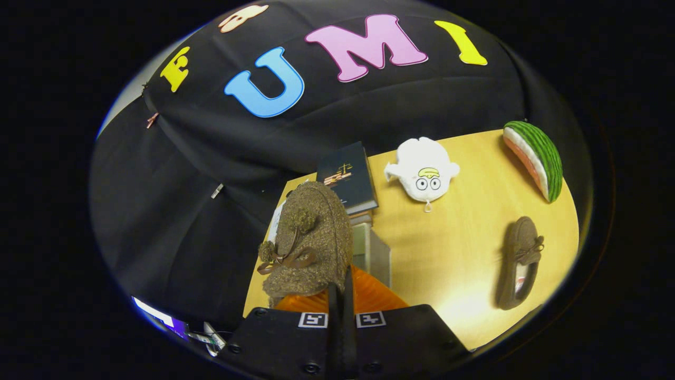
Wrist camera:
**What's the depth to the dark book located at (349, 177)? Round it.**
0.46 meters.

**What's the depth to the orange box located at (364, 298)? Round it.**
0.09 meters.

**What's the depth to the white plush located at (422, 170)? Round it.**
0.38 meters.

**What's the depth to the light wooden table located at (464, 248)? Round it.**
0.30 meters.

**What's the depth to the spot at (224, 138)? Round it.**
0.68 meters.

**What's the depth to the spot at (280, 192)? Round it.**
1.02 meters.

